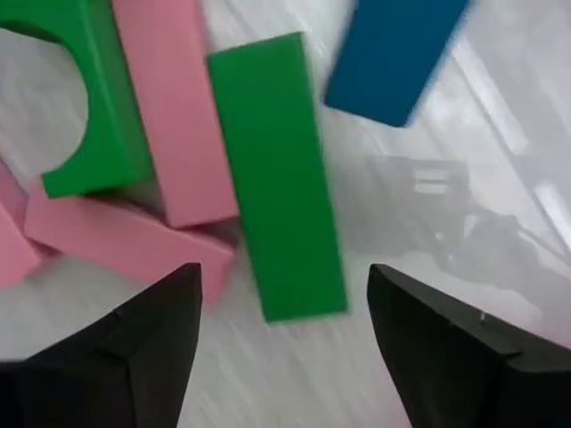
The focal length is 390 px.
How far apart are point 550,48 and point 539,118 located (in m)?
0.021

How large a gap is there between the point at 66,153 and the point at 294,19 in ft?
0.318

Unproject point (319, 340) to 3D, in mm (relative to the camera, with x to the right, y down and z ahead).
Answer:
(13, 49, 152)

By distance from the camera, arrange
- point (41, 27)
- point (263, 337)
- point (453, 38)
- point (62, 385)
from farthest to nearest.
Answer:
point (263, 337)
point (453, 38)
point (41, 27)
point (62, 385)

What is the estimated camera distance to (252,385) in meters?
0.159

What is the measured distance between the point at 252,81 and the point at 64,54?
0.242 ft

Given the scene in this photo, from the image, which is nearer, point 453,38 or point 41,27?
point 41,27

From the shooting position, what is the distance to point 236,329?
153 millimetres

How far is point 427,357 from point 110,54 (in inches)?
4.45

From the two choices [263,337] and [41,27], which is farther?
[263,337]

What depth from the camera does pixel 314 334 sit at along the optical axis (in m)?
0.151

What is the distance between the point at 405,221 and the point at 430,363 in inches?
2.56

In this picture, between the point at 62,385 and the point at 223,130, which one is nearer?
the point at 62,385

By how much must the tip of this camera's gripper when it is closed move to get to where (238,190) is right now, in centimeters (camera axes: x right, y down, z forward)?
(-1.7, -2.6, 1.4)

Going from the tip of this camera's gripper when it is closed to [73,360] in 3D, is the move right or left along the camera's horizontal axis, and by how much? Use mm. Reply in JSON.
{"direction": "left", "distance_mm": 33}

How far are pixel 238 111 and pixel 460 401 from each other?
0.092 meters

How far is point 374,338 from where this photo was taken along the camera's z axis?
150 mm

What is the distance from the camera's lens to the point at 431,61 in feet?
0.406

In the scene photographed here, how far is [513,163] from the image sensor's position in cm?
13.2

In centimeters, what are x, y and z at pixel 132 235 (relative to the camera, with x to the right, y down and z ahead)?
(-5.3, 0.8, 12.9)

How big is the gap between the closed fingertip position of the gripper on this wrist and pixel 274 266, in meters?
0.021

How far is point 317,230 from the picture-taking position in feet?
0.412

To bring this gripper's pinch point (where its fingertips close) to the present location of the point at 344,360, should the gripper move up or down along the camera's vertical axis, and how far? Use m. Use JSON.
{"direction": "down", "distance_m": 0.039}

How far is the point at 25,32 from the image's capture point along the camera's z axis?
114 mm

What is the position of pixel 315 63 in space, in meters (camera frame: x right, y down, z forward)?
(0.010, -0.050, 0.128)

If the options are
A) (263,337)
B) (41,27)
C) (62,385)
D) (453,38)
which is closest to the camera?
(62,385)

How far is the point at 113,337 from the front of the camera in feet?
0.204
